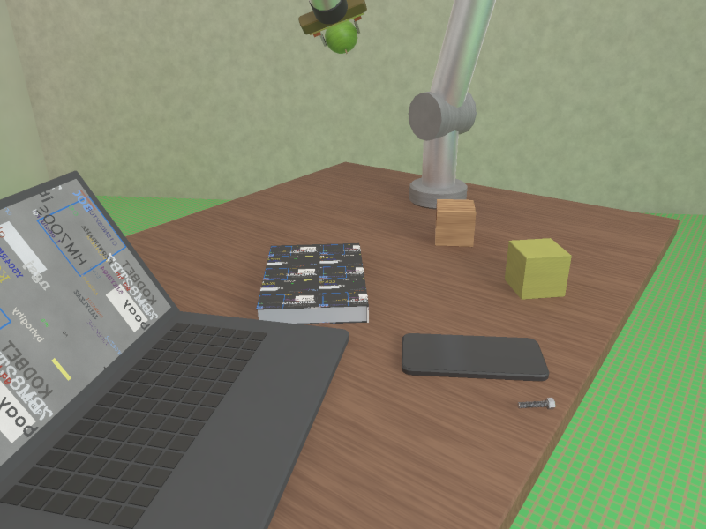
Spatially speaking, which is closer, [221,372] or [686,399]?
[221,372]

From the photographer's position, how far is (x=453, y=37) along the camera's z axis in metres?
0.91

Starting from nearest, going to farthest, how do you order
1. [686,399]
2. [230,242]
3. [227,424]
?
[227,424], [230,242], [686,399]

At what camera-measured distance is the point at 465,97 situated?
981 mm

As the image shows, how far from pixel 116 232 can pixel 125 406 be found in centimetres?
22.1

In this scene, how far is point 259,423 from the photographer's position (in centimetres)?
48.5

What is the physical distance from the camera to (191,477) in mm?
429

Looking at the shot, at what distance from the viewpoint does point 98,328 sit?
1.838 feet

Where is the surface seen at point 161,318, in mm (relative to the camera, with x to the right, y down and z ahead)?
(-221, 63, 641)

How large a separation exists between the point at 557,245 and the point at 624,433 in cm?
120.1

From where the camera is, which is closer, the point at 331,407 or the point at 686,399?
the point at 331,407

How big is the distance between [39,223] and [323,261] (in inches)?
13.80

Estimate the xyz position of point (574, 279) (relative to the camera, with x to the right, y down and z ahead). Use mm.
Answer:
(306, 20, 762)

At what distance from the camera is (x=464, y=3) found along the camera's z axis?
872 millimetres

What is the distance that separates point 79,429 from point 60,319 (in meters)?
0.11

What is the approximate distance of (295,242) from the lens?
0.90 m

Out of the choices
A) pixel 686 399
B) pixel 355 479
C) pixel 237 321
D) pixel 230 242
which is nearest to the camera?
pixel 355 479

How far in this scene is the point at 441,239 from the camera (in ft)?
2.85

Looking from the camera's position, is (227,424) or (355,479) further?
(227,424)

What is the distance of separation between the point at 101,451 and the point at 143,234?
0.54 metres

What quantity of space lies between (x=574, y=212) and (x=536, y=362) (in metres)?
0.53

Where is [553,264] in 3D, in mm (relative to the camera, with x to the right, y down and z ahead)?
(252, -1, 693)

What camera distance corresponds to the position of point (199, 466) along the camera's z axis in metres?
0.44
